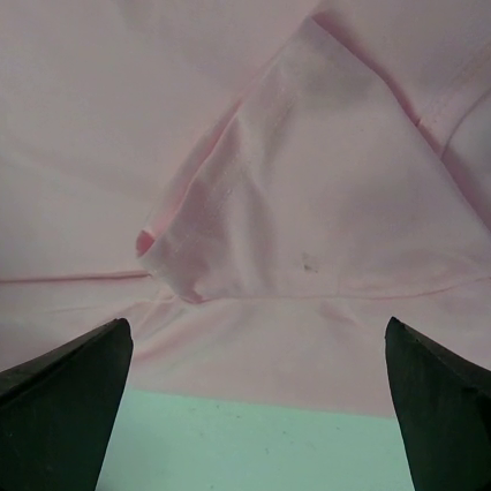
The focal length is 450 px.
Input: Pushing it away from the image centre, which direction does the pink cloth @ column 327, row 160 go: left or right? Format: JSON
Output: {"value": "right"}
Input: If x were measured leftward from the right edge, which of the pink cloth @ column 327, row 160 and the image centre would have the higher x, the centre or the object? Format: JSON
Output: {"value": "the centre"}
